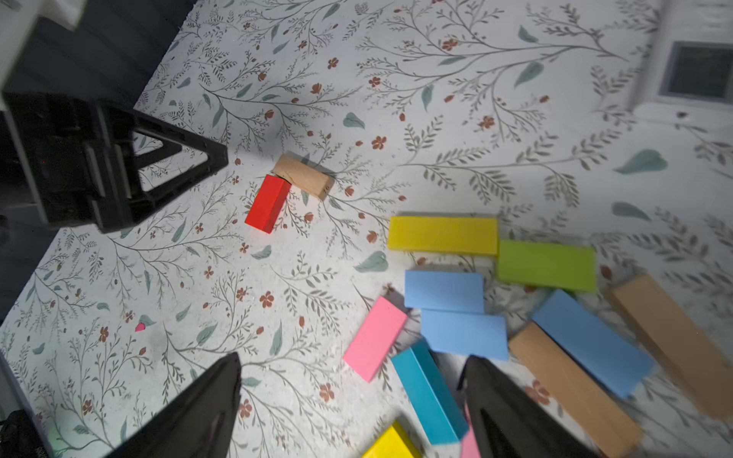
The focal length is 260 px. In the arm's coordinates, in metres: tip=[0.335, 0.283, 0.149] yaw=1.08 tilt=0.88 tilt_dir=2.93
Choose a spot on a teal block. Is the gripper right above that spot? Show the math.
Teal block: at (428, 396)
Where the gripper would land: (403, 350)
Error right in the picture ≈ 0.017 m
Error up in the picture ≈ -0.027 m
Picture right, in the arm's axes = (cos(yaw), sin(yaw)) = (cos(1.08), sin(1.08)) = (0.471, 0.882)
Picture up, in the arm's axes = (-sin(yaw), cos(yaw)) = (-0.882, 0.471)
Move = error right × picture right + error up × picture up = 0.017 × (0.471, 0.882) + (-0.027) × (-0.882, 0.471) = (0.032, 0.002) m
New position = tip + move = (0.335, 0.283) + (0.032, 0.002) = (0.367, 0.285) m
Length of the move = √(0.032² + 0.002²) = 0.032 m
Lined up (within 0.02 m)? 0.032 ≥ 0.02, so no
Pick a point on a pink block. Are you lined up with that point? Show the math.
Pink block: at (374, 338)
Where the gripper would land: (403, 350)
Error right in the picture ≈ -0.024 m
Error up in the picture ≈ 0.007 m
Picture right, in the arm's axes = (cos(yaw), sin(yaw)) = (cos(1.08), sin(1.08)) = (0.471, 0.882)
Picture up, in the arm's axes = (-sin(yaw), cos(yaw)) = (-0.882, 0.471)
Move = error right × picture right + error up × picture up = -0.024 × (0.471, 0.882) + 0.007 × (-0.882, 0.471) = (-0.017, -0.018) m
New position = tip + move = (0.335, 0.283) + (-0.017, -0.018) = (0.318, 0.265) m
Length of the move = √((-0.017)² + (-0.018)²) = 0.025 m
Lined up (within 0.02 m)? 0.025 ≥ 0.02, so no
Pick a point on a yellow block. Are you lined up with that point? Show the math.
Yellow block: at (442, 236)
Where the gripper would land: (403, 350)
Error right in the picture ≈ 0.038 m
Error up in the picture ≈ 0.085 m
Picture right, in the arm's axes = (cos(yaw), sin(yaw)) = (cos(1.08), sin(1.08)) = (0.471, 0.882)
Picture up, in the arm's axes = (-sin(yaw), cos(yaw)) = (-0.882, 0.471)
Move = error right × picture right + error up × picture up = 0.038 × (0.471, 0.882) + 0.085 × (-0.882, 0.471) = (-0.057, 0.074) m
New position = tip + move = (0.335, 0.283) + (-0.057, 0.074) = (0.278, 0.357) m
Length of the move = √((-0.057)² + 0.074²) = 0.093 m
Lined up (within 0.02 m)? 0.093 ≥ 0.02, so no
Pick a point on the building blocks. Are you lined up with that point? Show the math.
Building blocks: at (456, 329)
Where the gripper would land: (403, 350)
Error right in the picture ≈ 0.041 m
Error up in the picture ≈ 0.014 m
Picture right, in the arm's axes = (cos(yaw), sin(yaw)) = (cos(1.08), sin(1.08)) = (0.471, 0.882)
Picture up, in the arm's axes = (-sin(yaw), cos(yaw)) = (-0.882, 0.471)
Move = error right × picture right + error up × picture up = 0.041 × (0.471, 0.882) + 0.014 × (-0.882, 0.471) = (0.007, 0.043) m
New position = tip + move = (0.335, 0.283) + (0.007, 0.043) = (0.342, 0.326) m
Length of the move = √(0.007² + 0.043²) = 0.044 m
Lined up (within 0.02 m)? 0.044 ≥ 0.02, so no
